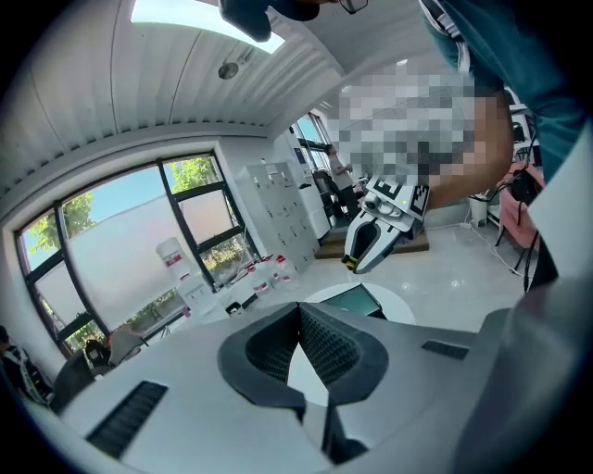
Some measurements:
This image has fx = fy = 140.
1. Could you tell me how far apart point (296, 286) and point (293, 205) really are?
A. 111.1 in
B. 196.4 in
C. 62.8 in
C.
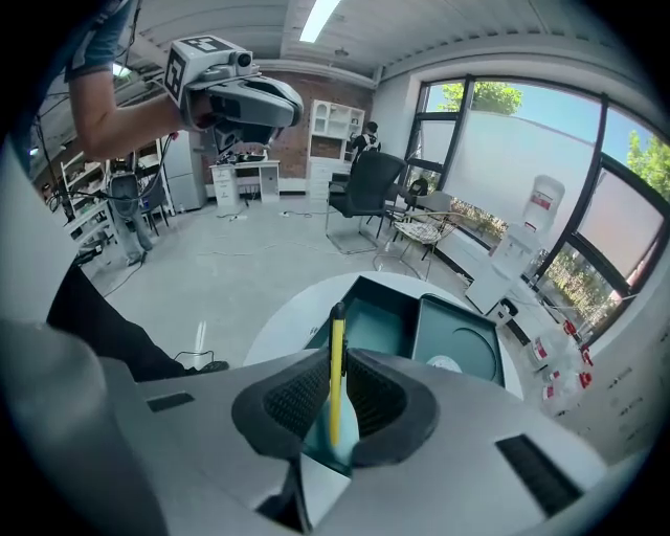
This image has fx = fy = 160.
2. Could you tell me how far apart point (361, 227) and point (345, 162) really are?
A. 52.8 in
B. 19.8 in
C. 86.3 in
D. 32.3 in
C.
